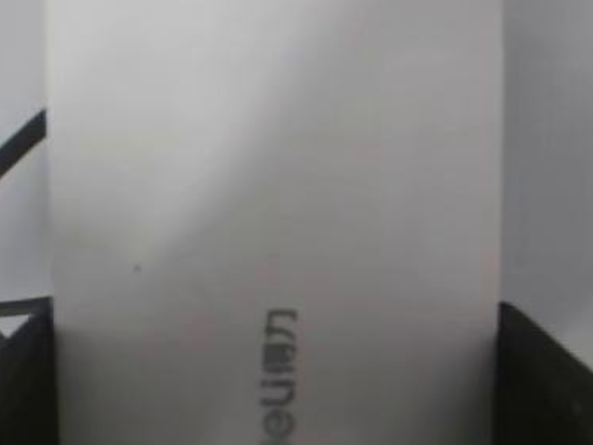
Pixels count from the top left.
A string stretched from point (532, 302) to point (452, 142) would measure 6.1 centimetres.
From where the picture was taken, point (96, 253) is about 10.2 centimetres away.
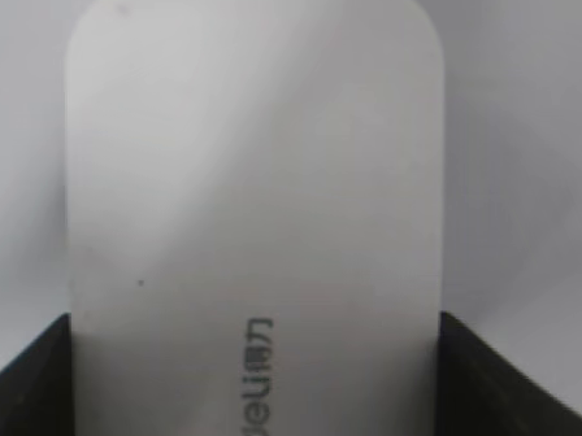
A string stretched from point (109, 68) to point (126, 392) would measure 5.2 centimetres.
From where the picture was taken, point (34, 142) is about 13.6 centimetres away.
